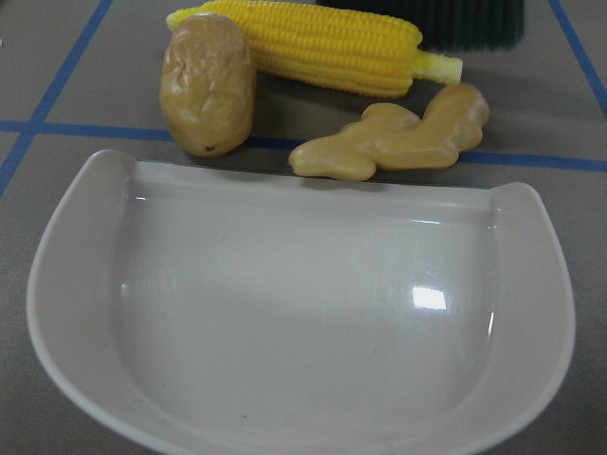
How far away does pixel (36, 177) sit from the point where this was shot?
264 millimeters, roughly.
Report the depth value at the glossy dustpan located at (285, 312).
It's roughly 219 millimeters from the lens.
Say whether pixel (195, 114) is located less than 100 millimeters from the camera that shot this.
No
